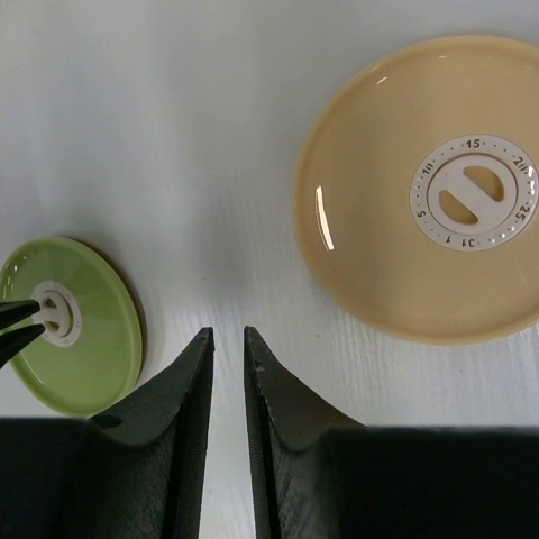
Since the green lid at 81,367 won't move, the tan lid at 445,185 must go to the left in the image to meet it.
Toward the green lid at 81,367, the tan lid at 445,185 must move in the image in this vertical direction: down.
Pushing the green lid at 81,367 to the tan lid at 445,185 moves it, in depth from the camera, closer
